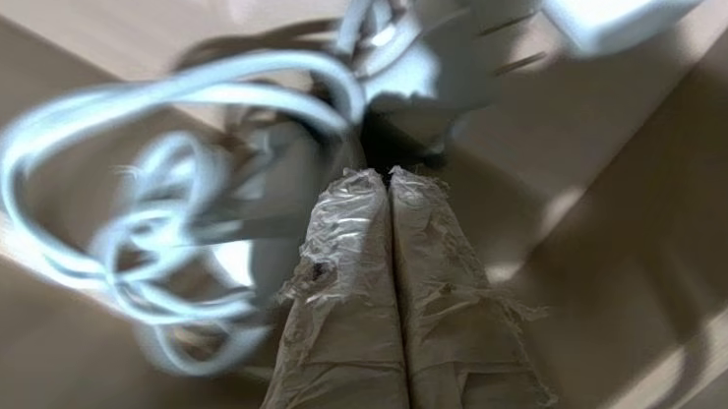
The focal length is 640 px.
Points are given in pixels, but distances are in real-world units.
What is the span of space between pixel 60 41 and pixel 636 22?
25.0 cm

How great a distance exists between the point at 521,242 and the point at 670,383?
0.412ft

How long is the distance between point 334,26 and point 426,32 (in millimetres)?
116

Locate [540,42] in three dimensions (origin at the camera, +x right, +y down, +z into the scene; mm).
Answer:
(75, -70, 279)

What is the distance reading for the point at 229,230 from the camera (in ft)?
0.60

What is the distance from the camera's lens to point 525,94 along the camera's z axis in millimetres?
290

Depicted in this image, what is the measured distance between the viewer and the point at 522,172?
30.9 centimetres

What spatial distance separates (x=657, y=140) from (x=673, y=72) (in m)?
0.03

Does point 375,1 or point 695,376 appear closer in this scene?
point 695,376

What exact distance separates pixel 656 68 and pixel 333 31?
141 millimetres

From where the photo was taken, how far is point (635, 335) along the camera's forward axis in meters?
0.22

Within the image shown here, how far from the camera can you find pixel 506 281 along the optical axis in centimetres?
33.5

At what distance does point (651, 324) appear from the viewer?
22.0cm

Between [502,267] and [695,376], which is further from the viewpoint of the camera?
[502,267]

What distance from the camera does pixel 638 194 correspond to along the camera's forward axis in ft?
0.87

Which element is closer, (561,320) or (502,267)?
(561,320)

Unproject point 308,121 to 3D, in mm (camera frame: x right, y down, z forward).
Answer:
(-17, -24, 184)

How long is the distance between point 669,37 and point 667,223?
8.6cm

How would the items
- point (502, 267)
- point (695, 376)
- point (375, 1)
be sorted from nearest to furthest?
point (695, 376) < point (375, 1) < point (502, 267)

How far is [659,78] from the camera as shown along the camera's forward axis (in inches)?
11.07

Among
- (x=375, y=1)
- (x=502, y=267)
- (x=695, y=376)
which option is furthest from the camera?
(x=502, y=267)

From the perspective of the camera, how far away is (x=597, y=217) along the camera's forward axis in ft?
0.94

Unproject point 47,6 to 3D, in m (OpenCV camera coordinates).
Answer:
(-0.148, -0.092, 0.288)
